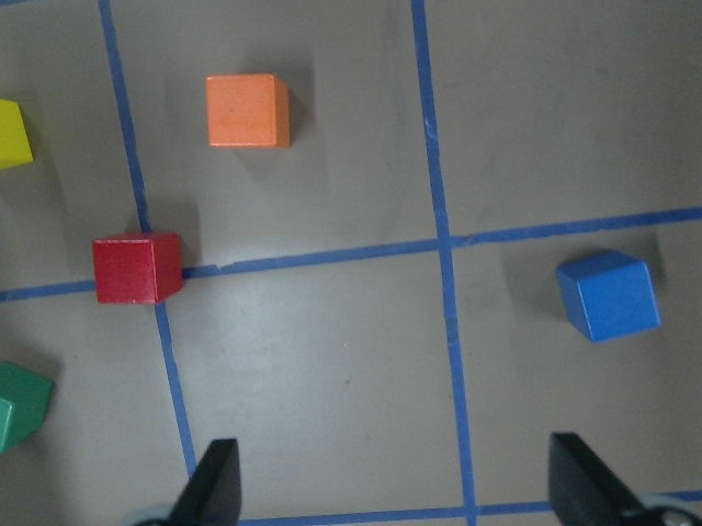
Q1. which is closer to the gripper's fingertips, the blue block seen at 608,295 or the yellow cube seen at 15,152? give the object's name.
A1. the blue block

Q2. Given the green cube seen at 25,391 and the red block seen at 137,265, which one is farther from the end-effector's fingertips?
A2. the green cube

